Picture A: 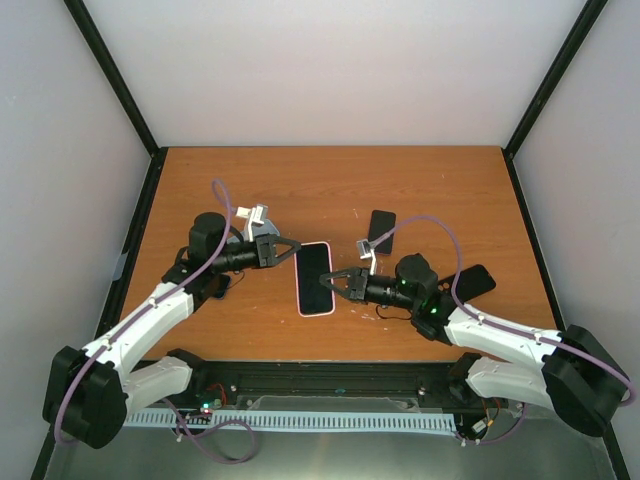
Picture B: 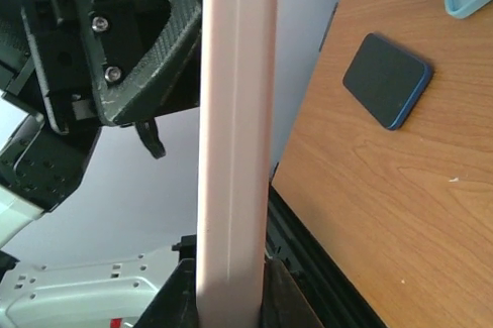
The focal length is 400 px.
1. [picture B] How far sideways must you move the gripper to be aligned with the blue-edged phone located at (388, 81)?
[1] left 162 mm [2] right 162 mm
2
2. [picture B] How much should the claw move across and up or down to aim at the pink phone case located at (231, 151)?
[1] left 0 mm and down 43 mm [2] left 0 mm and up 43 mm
2
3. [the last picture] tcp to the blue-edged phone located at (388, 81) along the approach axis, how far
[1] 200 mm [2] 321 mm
2
